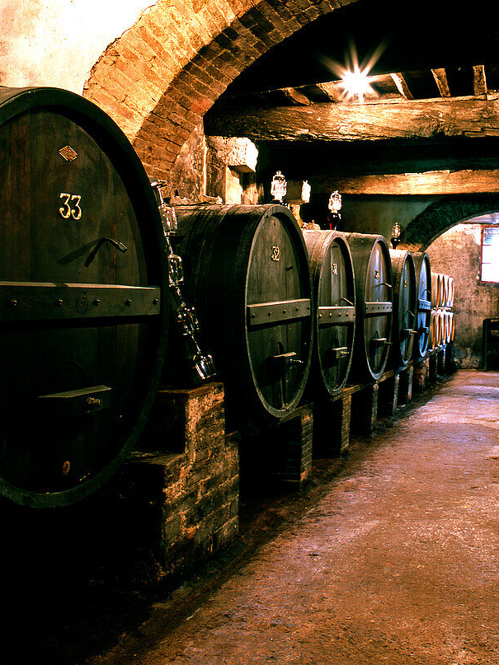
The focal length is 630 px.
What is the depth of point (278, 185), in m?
6.82
